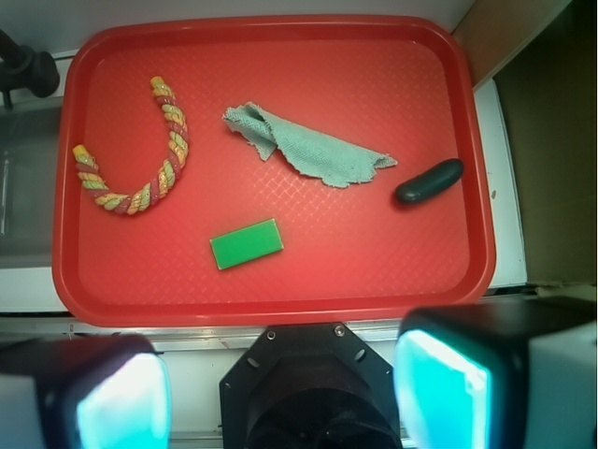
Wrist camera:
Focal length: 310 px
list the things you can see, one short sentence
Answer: I can see a twisted rope piece, a pale blue-green cloth, a green block, a dark green pickle-shaped object, a red tray and part of a gripper.
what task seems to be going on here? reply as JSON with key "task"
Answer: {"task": "possibly picking or sorting objects from a tray; the gripper is not holding anything yet"}
What's the as-the-crow-flies distance from the bright green block @ 246,243 to the red tray @ 280,309? Use centimetres. Leave out the unit.
Answer: 6.7
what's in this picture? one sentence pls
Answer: A wrist or gripper camera looks down at a red tray holding a few small objects, with the gripper's glowing fingers at the bottom edge.
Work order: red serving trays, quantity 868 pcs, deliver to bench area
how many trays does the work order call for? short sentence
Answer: The work order calls for 868 pcs.
Depth to the plastic pickle @ 429,182, please. Use centimetres. Leave out the unit.
Answer: 28.6
What's the camera's distance to the bright green block @ 246,243? Use centimetres. Leave out the unit.
Answer: 28.0
What's the camera's distance to the spot at pixel 336,42? Use centimetres. Leave out the unit.
Answer: 31.0
